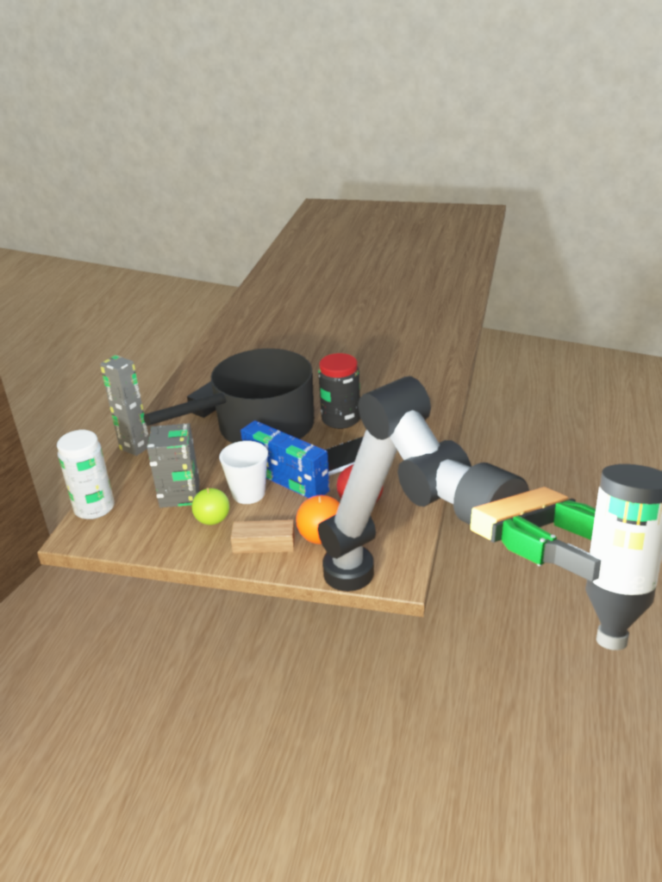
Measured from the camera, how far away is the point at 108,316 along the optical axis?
4.206 metres

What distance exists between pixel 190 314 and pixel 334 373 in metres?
2.673

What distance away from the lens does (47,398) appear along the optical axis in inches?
141.32

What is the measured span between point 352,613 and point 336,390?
103.4 cm

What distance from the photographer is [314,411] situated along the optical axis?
1774 millimetres

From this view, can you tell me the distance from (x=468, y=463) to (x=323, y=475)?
0.511 m

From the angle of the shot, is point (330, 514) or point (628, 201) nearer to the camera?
point (330, 514)

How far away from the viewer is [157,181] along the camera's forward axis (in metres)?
4.286

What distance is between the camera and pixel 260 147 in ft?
12.891

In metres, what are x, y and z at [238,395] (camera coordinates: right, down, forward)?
(-0.194, -0.095, 1.797)

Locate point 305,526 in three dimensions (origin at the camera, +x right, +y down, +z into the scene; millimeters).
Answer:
(-41, 139, 1397)

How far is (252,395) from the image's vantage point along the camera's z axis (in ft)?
5.961

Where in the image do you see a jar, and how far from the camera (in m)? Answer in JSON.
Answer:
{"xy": [85, 474], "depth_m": 1.458}

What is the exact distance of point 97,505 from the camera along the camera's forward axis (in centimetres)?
150.0

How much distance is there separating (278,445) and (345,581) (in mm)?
308

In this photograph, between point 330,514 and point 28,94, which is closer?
point 330,514

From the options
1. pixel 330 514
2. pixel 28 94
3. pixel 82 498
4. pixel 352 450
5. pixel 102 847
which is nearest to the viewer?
pixel 330 514

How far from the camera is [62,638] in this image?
97.36 inches
